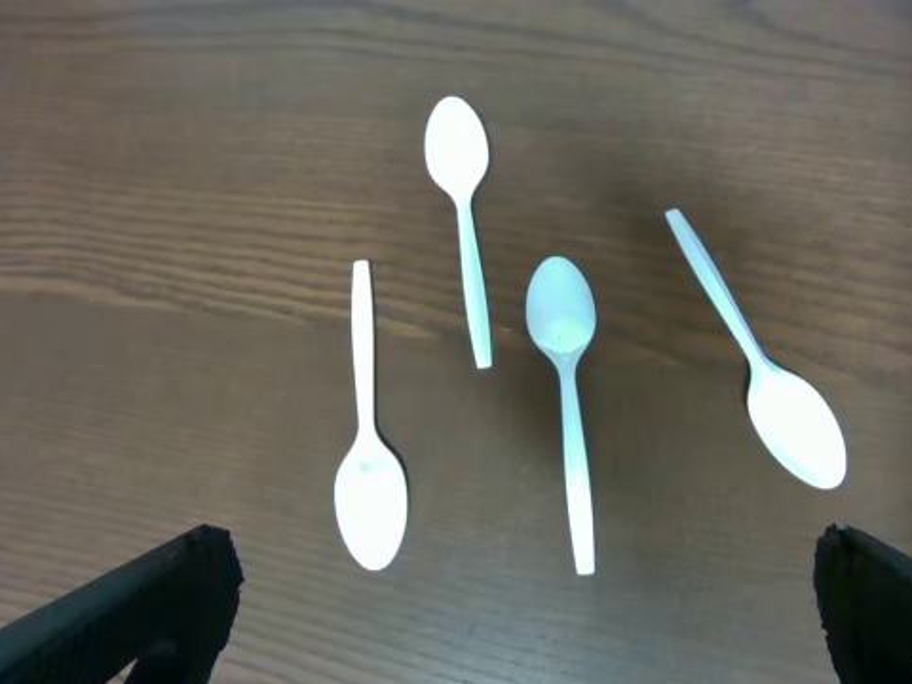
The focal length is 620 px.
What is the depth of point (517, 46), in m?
0.404
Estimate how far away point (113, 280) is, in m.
0.375
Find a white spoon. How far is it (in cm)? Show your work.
Location: (369, 485)
Edge pixels: (371, 287), (371, 569)
Size in the image = 569 - 287 = 282 px
Actual size ≈ 15.2 cm
Depth = focal length * actual size / size in the image = 620 * 15.2 / 282 = 33.4 cm
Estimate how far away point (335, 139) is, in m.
0.393
